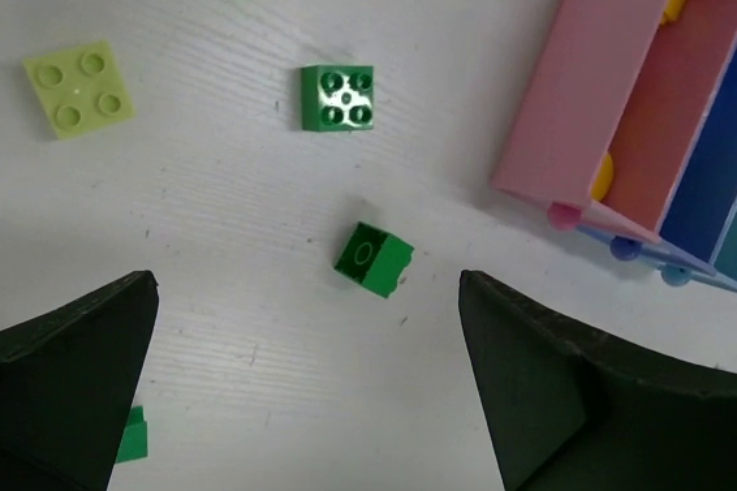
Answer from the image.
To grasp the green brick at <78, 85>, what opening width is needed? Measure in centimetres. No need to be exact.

3 cm

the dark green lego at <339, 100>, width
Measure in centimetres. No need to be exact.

4 cm

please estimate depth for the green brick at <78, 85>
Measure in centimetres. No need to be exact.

20 cm

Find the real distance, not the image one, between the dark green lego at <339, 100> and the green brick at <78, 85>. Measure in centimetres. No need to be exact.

11 cm

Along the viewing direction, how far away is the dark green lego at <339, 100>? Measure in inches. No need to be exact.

10 in

